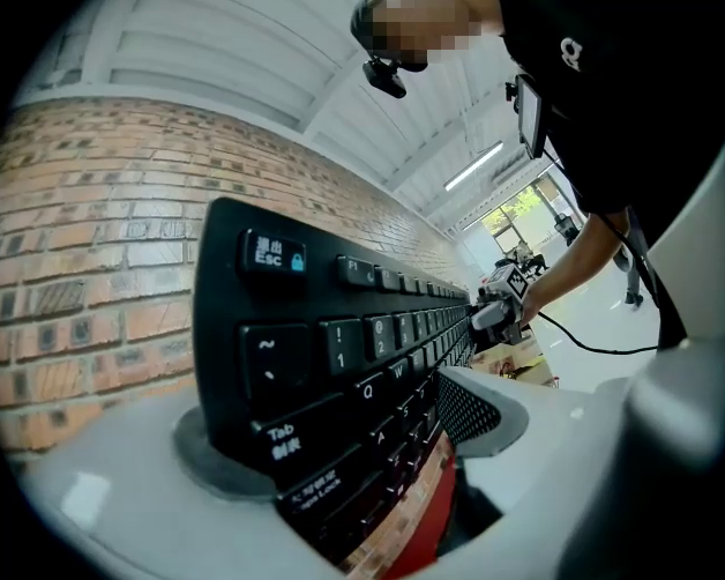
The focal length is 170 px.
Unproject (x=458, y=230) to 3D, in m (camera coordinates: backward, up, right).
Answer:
(-5.137, 1.946, 3.162)

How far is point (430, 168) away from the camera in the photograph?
2.412 meters

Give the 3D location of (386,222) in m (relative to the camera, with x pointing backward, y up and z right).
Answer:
(-1.216, 0.493, 0.173)

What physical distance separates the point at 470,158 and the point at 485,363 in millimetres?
3580

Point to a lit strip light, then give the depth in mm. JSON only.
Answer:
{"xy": [475, 168], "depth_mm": 2219}

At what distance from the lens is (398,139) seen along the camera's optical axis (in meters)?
1.706

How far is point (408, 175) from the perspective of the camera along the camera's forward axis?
221.1cm

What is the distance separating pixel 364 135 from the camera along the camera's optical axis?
149.2 centimetres

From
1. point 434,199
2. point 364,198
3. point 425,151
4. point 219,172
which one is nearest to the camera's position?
point 219,172

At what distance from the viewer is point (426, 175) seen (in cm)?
256.0

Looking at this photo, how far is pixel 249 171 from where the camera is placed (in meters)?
0.472

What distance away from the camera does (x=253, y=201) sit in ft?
1.406

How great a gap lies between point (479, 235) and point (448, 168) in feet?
10.974

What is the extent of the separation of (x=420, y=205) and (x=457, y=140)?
157.2 cm

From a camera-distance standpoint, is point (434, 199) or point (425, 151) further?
point (434, 199)

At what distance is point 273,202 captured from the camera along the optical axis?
485mm

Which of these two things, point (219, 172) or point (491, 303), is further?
point (219, 172)

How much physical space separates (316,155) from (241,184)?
837 millimetres
